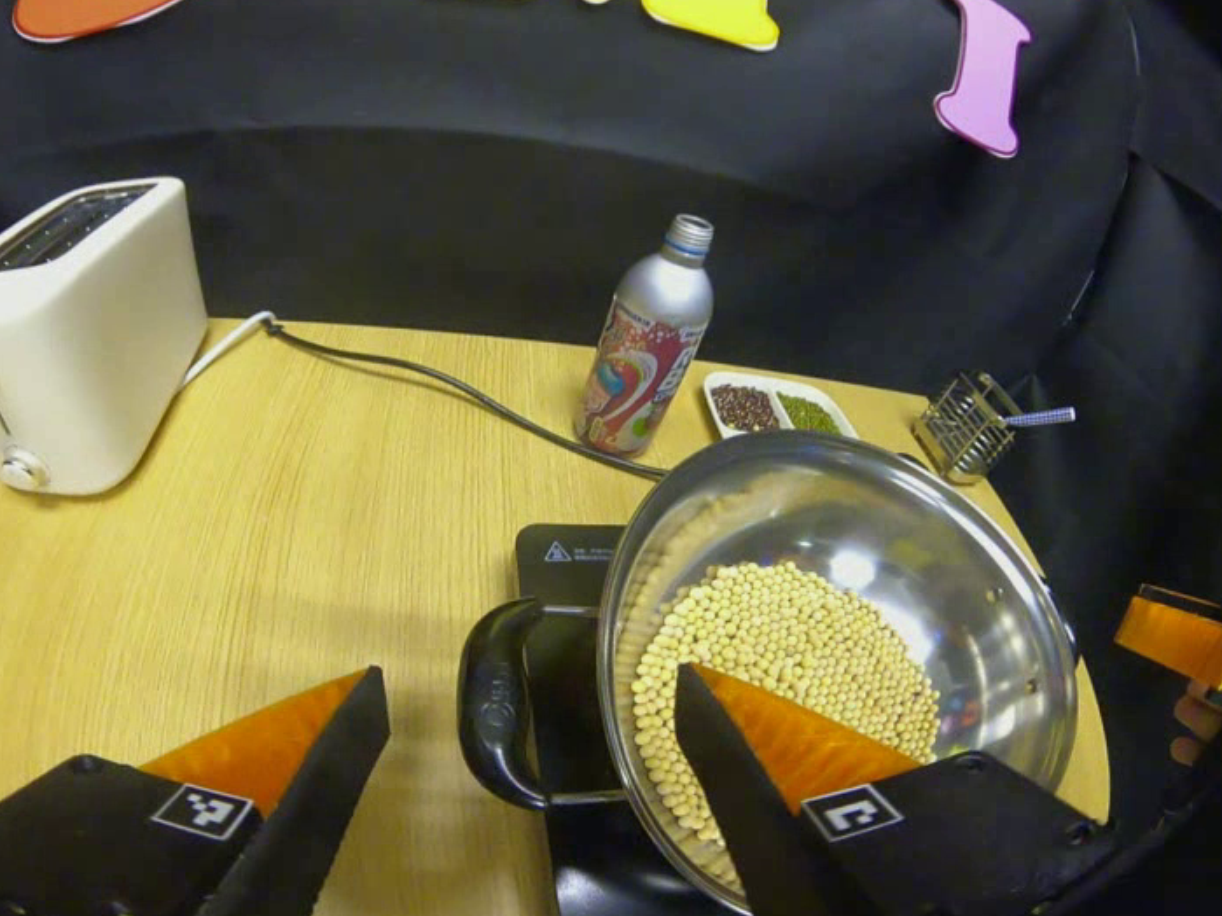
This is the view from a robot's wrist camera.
Of the pot and the cream toaster, which one is farther from the camera? The pot
Farther one, the wooden table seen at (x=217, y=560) or the metal bottle? The metal bottle
the metal bottle how wide About 5.7 cm
